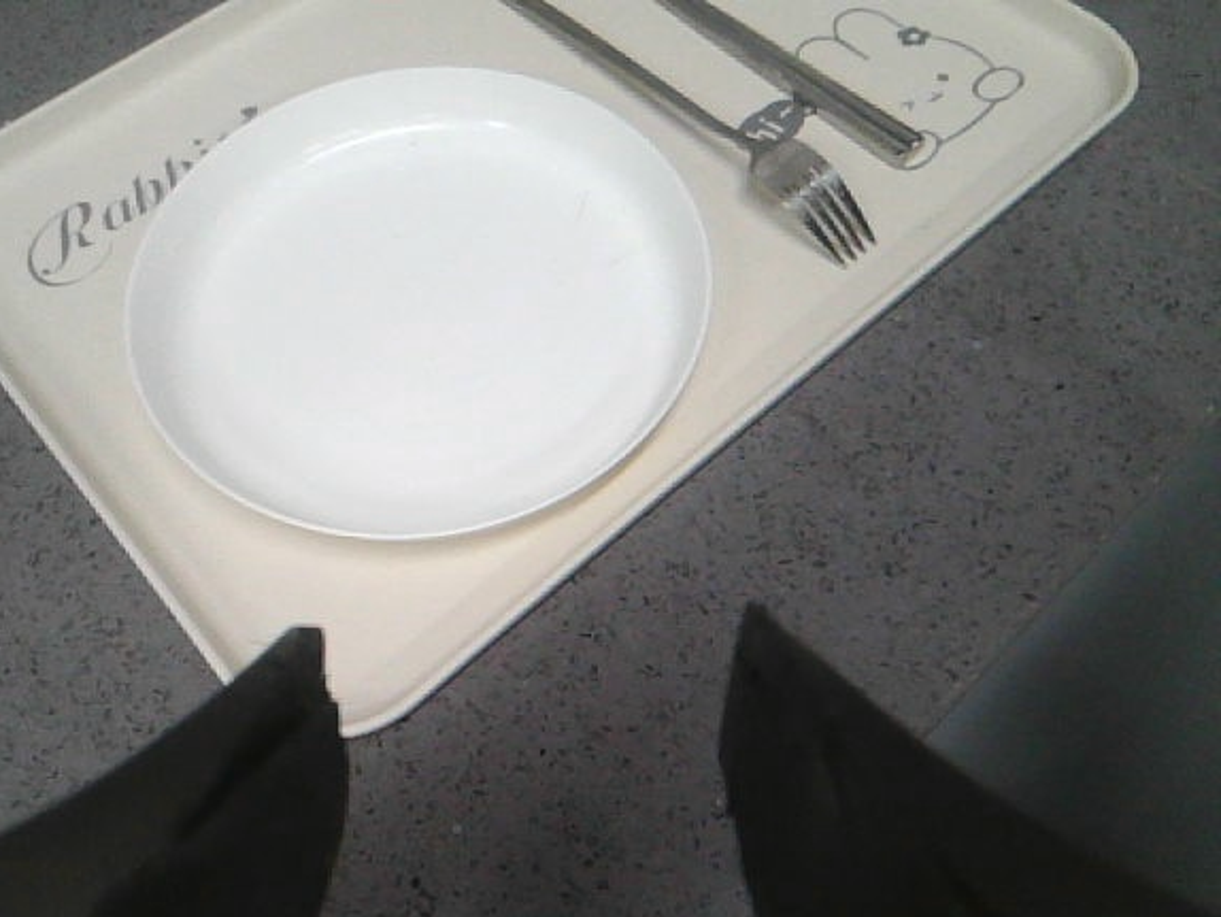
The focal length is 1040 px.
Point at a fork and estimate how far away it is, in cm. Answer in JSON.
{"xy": [798, 179], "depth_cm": 34.6}
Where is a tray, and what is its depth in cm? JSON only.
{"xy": [22, 232], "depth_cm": 37.1}
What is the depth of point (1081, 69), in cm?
38.3
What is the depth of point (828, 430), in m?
0.320
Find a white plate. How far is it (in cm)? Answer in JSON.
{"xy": [420, 303], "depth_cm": 34.7}
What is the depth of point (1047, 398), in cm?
32.2
